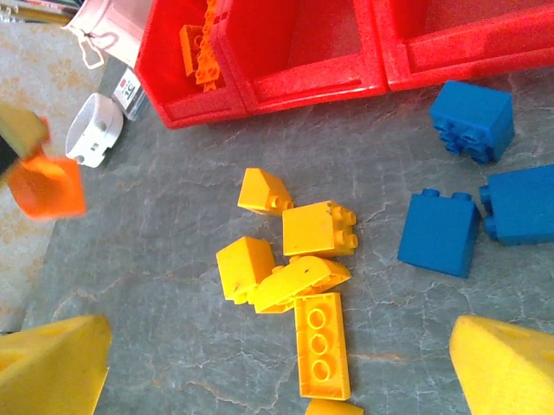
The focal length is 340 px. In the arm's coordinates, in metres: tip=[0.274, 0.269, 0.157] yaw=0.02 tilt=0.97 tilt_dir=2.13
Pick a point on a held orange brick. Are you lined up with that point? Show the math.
Held orange brick: at (50, 184)
Going straight down, the gripper lands at: (424, 325)
Offset right in the picture ≈ -0.143 m
Offset up in the picture ≈ 0.074 m
Picture right, in the arm's axes = (cos(yaw), sin(yaw)) = (cos(0.02), sin(0.02)) = (1.000, 0.020)
Picture up, in the arm's axes = (-sin(yaw), cos(yaw)) = (-0.020, 1.000)
Move = offset right × picture right + offset up × picture up = -0.143 × (1.000, 0.020) + 0.074 × (-0.020, 1.000) = (-0.144, 0.071) m
Goal = tip + move = (0.274, 0.269) + (-0.144, 0.071) = (0.130, 0.340) m
Length of the move = √((-0.144)² + 0.071²) = 0.161 m
Lined up (within 0.02 m)? 0.161 ≥ 0.02, so no
